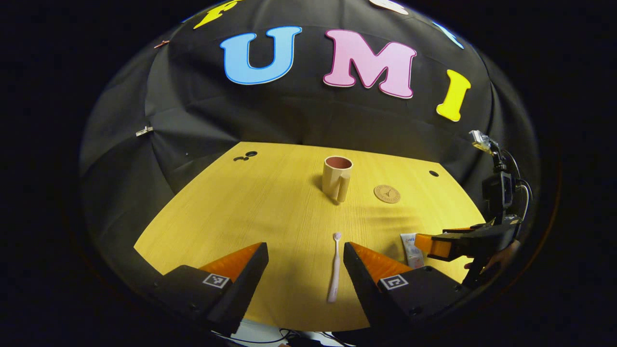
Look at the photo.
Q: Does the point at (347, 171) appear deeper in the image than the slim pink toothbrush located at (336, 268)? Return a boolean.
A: True
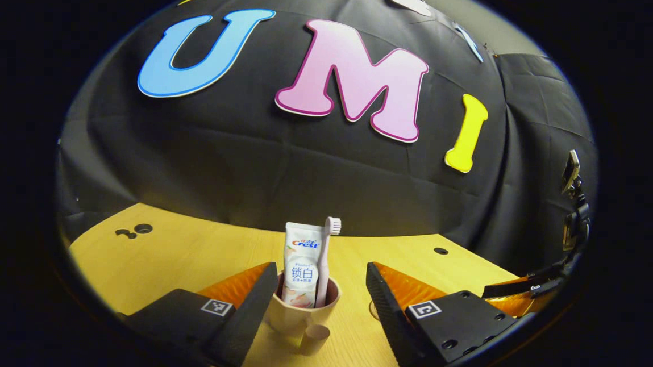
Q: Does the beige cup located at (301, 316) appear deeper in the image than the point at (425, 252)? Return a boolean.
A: False
